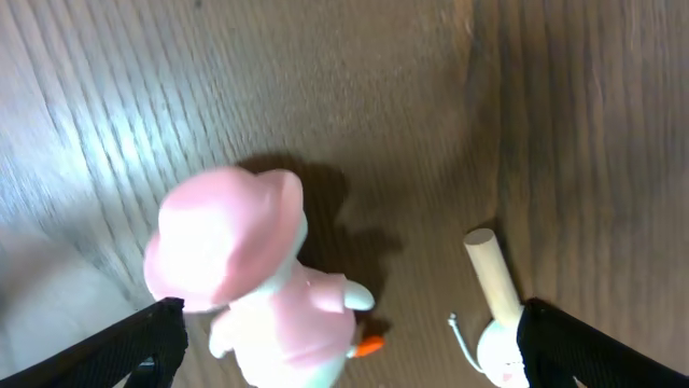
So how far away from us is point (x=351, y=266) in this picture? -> approximately 0.180 m
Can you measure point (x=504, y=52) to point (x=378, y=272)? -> approximately 0.124 m
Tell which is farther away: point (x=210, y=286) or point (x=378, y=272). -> point (x=378, y=272)
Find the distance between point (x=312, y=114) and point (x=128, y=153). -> approximately 0.084 m
